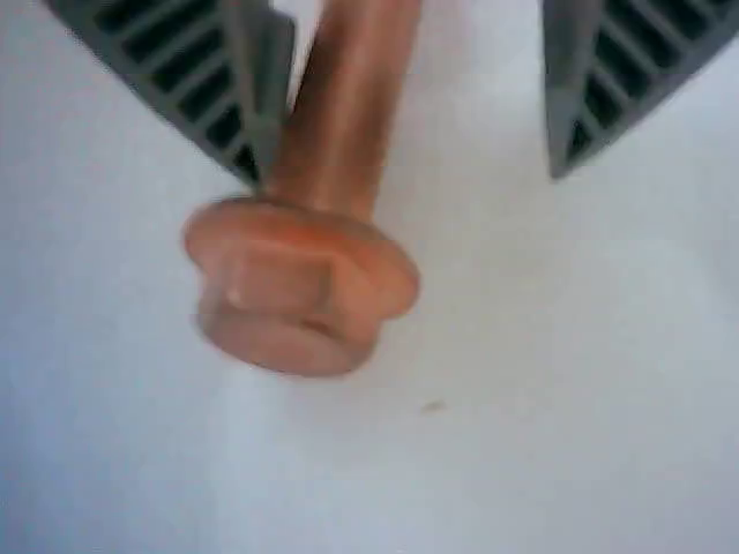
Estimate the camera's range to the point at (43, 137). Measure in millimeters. 148 mm.
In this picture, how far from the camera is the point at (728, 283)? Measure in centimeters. 14.3 cm.
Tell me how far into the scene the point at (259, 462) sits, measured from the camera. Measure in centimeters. 15.5 cm.
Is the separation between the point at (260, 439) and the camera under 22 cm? Yes.
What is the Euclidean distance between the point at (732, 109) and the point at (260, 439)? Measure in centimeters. 15.8 cm.
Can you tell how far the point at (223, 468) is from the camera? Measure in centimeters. 15.7 cm.
